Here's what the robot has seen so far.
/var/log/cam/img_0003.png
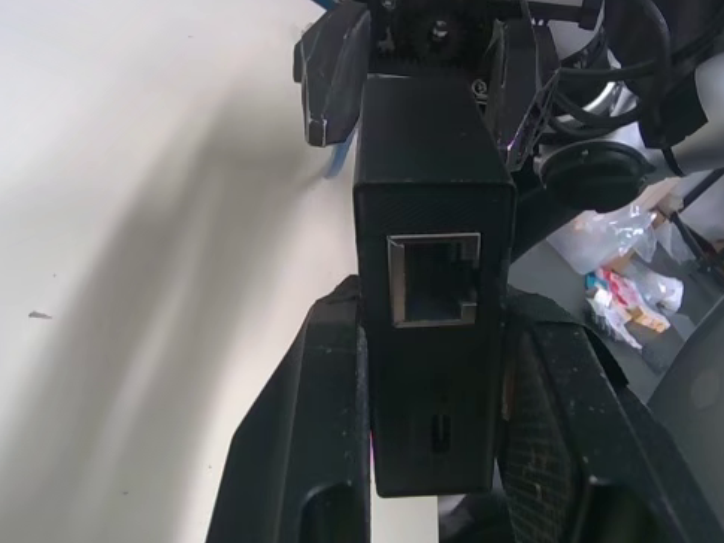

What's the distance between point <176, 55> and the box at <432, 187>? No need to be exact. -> About 33 centimeters.
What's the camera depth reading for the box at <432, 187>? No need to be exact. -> About 8 centimeters.
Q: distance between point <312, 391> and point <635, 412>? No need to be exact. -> About 4 centimeters.
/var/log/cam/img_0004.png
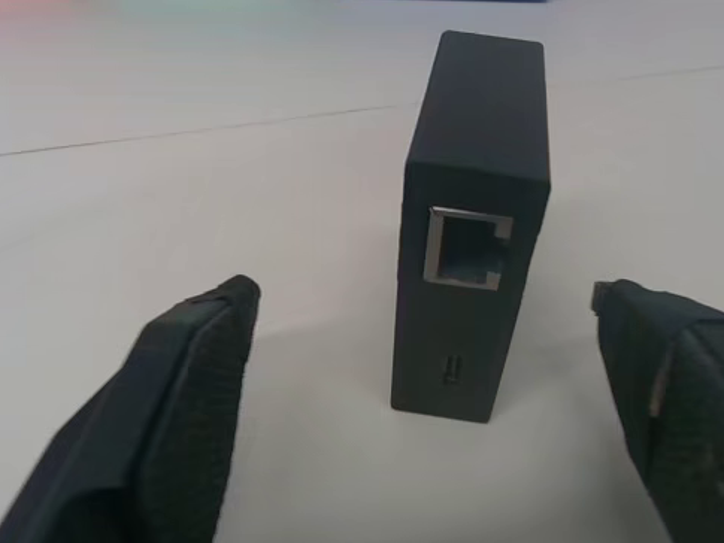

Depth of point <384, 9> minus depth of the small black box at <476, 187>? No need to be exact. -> About 21 centimeters.
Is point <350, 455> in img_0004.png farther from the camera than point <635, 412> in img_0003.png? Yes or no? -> Yes.
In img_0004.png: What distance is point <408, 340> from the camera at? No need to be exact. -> About 10 centimeters.
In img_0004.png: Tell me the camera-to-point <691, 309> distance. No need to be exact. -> About 8 centimeters.
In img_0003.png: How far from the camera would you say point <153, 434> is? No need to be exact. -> About 20 centimeters.
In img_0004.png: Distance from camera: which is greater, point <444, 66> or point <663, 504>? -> Point <444, 66>.
